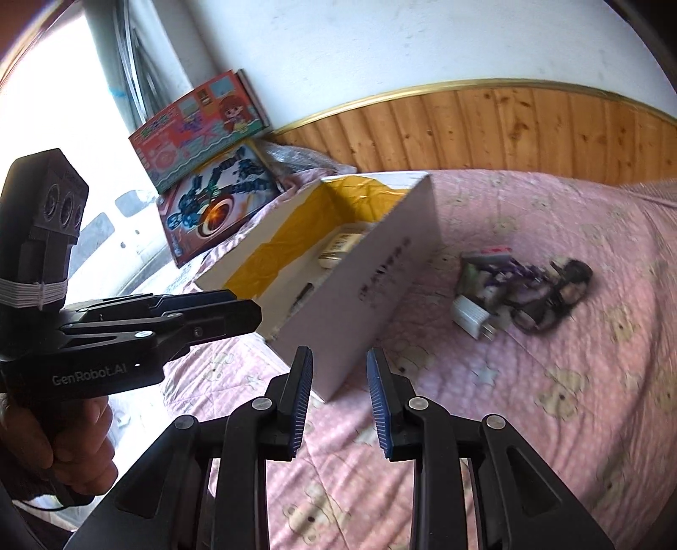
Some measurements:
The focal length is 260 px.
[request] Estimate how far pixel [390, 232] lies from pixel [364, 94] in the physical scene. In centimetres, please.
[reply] 52.3 cm
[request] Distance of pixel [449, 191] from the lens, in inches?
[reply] It's 19.4 in away.
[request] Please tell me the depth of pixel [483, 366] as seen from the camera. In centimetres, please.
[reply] Approximately 22.6 cm.
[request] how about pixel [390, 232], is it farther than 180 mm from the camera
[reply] Yes
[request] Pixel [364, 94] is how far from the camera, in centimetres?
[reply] It's roughly 55.0 cm from the lens.
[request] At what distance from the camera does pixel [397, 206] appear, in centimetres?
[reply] The depth is 27.4 cm.
